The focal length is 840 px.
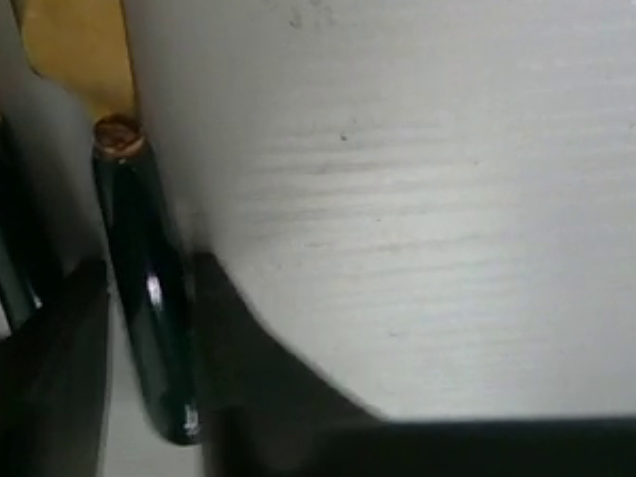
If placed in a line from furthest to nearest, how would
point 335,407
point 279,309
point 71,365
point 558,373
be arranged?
point 558,373 > point 279,309 > point 71,365 > point 335,407

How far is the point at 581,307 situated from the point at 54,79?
10.2cm

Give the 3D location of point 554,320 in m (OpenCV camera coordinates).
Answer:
(0.042, 0.014, 0.163)

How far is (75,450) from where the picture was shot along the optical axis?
0.361 ft

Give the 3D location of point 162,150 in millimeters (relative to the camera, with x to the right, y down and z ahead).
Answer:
(-23, -13, 124)

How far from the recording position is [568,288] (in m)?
0.156

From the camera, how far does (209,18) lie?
107 millimetres

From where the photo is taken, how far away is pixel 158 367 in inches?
5.90

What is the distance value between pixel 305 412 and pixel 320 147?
0.054 m

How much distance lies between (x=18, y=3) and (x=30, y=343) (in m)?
0.043

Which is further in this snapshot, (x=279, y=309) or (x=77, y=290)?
(x=279, y=309)

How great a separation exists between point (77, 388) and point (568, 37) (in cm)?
8.0

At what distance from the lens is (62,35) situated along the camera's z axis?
10.4 cm

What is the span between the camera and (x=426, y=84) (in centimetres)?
11.8

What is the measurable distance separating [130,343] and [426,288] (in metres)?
0.053

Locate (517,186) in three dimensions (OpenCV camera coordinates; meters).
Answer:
(0.030, -0.008, 0.135)

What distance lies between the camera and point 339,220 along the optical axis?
0.139 metres

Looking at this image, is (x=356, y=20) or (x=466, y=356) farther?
(x=466, y=356)

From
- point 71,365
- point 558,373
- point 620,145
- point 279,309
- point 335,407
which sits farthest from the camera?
point 558,373

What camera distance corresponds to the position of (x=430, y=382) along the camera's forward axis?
0.584 feet

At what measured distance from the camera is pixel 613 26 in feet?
0.372

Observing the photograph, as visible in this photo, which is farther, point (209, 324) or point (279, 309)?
point (279, 309)
